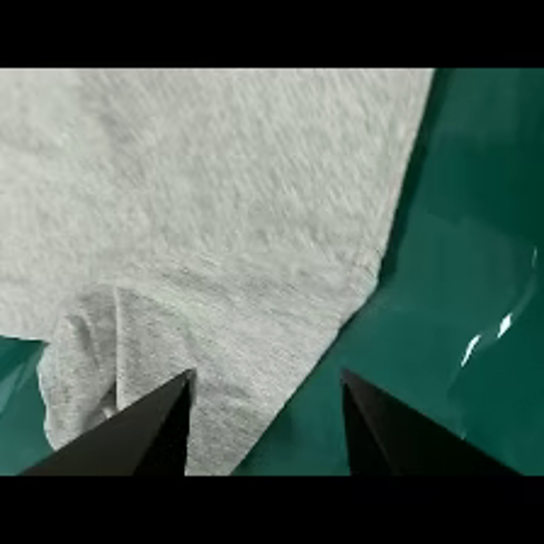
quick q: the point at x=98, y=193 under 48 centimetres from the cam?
Yep.
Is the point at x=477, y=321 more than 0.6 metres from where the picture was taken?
Nope.
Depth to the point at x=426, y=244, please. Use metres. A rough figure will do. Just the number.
0.24
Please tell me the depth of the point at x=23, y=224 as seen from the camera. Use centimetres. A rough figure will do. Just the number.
33
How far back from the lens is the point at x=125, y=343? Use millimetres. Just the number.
330
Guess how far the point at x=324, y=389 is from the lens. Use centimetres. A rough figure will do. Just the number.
29
